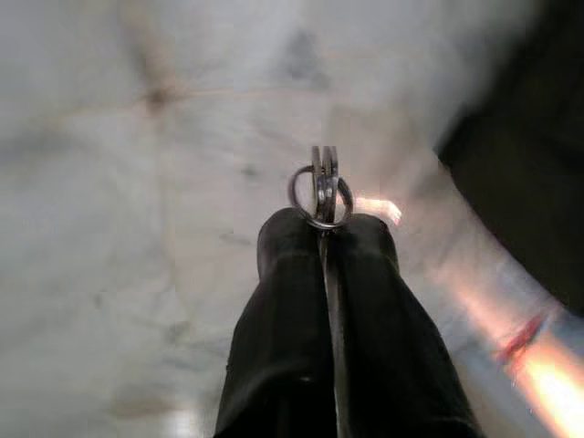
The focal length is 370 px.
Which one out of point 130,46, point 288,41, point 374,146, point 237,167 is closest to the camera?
point 130,46

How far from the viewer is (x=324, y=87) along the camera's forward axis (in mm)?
715

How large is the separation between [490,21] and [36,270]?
1085 millimetres

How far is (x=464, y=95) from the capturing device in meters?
0.88

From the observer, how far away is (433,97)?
33.30 inches

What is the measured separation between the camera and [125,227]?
739mm

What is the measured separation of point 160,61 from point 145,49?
0.080 ft

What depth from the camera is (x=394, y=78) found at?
780mm

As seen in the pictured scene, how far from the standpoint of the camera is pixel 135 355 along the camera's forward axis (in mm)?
968

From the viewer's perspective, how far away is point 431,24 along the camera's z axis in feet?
2.48

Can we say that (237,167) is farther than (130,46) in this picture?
Yes

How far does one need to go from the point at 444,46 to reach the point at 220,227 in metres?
0.62

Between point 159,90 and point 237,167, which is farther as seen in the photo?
point 237,167

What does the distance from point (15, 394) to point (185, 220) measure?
59.6 cm

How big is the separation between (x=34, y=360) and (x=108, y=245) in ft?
1.13

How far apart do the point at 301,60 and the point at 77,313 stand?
0.70m

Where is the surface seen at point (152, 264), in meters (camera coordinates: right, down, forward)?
(-0.305, 0.094, 0.801)

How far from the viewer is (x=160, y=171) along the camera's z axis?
680 mm

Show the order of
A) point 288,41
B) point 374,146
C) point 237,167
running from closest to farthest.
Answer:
1. point 288,41
2. point 237,167
3. point 374,146

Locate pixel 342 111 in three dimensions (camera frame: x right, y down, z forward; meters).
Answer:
(0.100, -0.226, 0.771)

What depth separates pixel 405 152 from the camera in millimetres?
912

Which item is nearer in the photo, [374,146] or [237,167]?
[237,167]

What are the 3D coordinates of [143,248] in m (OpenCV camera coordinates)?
(-0.314, 0.058, 0.774)
